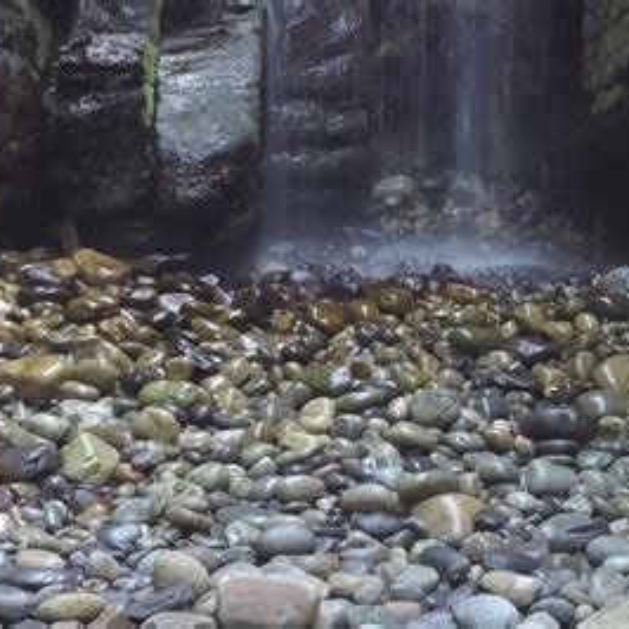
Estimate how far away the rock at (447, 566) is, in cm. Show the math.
Edges: (423, 548), (466, 578)
Actual size ≈ 16.3 cm
Size in the image = sqrt((466 - 423)^2 + (578 - 548)^2) = 52 px
Focal length ≈ 1040 px
Depth = focal length * actual size / size in the image = 1040 * 16.3 / 52 = 326.0 cm
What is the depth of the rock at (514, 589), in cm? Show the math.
Edges: (484, 572), (536, 598)
Actual size ≈ 17.5 cm
Size in the image = sqrt((536 - 484)^2 + (598 - 572)^2) = 58 px
Depth = focal length * actual size / size in the image = 1040 * 17.5 / 58 = 313.8 cm
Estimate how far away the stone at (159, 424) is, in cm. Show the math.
Edges: (131, 424), (180, 424)
Actual size ≈ 19.8 cm
Size in the image = 180 - 131 = 49 px
Depth = focal length * actual size / size in the image = 1040 * 19.8 / 49 = 420.2 cm
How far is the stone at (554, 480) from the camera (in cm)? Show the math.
Edges: (523, 478), (578, 478)
Actual size ≈ 20.4 cm
Size in the image = 578 - 523 = 55 px
Depth = focal length * actual size / size in the image = 1040 * 20.4 / 55 = 385.7 cm
